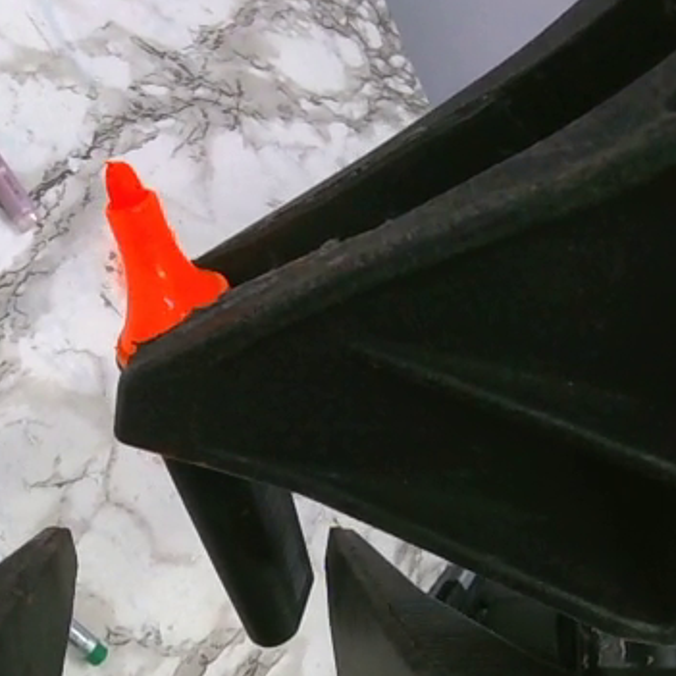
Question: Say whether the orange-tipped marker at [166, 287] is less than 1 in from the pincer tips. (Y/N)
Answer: N

